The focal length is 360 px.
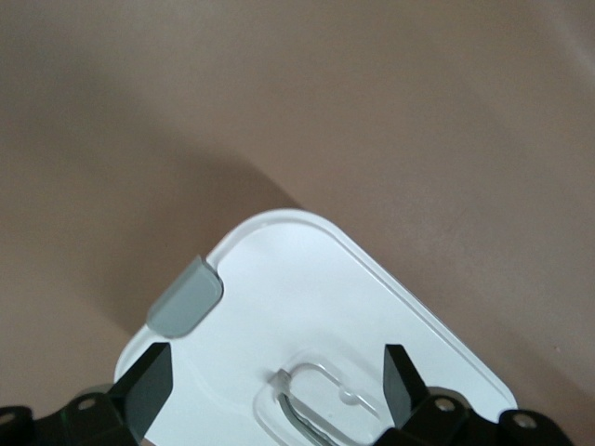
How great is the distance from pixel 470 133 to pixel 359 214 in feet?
0.516

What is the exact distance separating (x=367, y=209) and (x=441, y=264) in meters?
0.118

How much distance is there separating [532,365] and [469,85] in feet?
1.248

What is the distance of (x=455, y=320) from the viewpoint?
0.464 meters

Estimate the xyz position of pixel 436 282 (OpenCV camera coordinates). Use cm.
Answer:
(17.0, 7.0, 45.0)

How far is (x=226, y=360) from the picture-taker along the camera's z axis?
0.286 meters

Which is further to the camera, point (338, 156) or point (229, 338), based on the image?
point (338, 156)

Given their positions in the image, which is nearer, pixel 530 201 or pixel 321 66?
pixel 321 66

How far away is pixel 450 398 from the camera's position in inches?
4.19

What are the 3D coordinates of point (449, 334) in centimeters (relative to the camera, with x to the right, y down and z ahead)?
(12.6, 9.1, 30.3)

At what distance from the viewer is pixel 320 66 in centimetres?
38.6

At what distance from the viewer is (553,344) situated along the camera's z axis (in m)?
0.481

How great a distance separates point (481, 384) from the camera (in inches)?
12.06

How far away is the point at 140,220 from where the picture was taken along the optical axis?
41.2 centimetres

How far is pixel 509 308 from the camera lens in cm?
46.5

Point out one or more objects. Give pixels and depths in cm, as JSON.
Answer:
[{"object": "handle", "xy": [297, 418], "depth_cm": 28.7}]

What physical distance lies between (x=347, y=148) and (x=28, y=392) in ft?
1.633

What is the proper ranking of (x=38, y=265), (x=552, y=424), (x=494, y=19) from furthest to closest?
(x=38, y=265) > (x=494, y=19) > (x=552, y=424)
